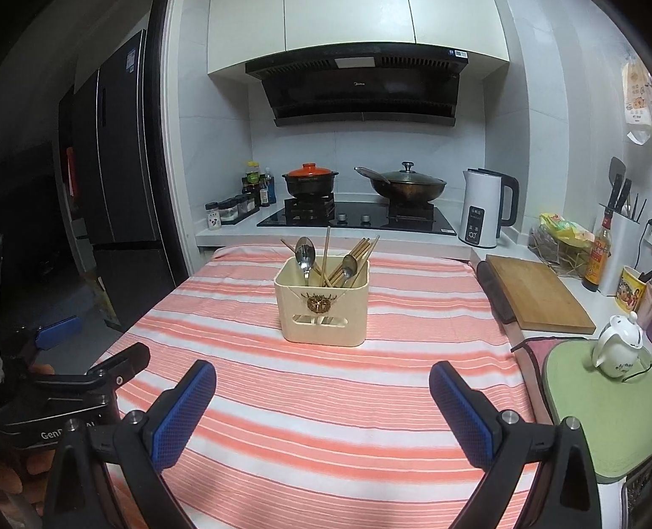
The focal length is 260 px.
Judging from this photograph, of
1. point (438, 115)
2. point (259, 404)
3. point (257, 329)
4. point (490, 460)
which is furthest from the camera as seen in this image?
point (438, 115)

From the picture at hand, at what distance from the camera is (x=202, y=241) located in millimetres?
980

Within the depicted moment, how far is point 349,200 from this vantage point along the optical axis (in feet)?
4.415

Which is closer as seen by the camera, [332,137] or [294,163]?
[332,137]

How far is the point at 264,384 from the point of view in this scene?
38.2 centimetres

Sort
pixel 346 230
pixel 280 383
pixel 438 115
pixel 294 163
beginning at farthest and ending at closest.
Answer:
pixel 294 163 → pixel 438 115 → pixel 346 230 → pixel 280 383

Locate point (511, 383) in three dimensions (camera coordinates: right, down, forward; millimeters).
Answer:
(316, 193, 321)

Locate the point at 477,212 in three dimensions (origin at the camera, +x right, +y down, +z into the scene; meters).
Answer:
(0.471, -0.171, 0.701)

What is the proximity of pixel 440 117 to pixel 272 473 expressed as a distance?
1.368 m

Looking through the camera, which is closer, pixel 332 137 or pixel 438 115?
pixel 438 115

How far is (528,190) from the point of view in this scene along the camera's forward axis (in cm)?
68.3

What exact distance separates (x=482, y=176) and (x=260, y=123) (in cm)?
117.5

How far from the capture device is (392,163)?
4.060ft

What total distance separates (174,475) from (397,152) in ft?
4.690

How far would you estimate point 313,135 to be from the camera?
1263 millimetres

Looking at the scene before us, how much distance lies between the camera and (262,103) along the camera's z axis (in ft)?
4.030

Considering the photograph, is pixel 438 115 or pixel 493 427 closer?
pixel 493 427

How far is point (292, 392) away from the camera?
0.367 m

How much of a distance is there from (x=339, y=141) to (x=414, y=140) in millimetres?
387

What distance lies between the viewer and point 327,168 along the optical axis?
1.327 metres

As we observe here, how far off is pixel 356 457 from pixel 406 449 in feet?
0.222

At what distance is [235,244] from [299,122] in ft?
2.429

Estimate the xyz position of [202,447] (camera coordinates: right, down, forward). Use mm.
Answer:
(-175, 253, 265)
